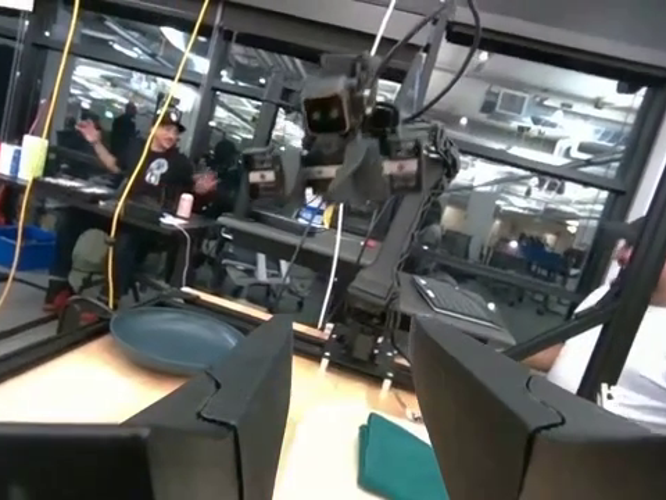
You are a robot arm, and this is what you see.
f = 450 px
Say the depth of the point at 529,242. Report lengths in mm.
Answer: around 3592 mm
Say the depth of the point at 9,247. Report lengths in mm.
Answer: around 2804 mm
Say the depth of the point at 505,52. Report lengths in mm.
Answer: around 3384 mm
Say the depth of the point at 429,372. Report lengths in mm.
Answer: around 92 mm
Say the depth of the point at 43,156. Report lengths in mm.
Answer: around 2080 mm
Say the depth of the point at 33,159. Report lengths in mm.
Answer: around 2048 mm
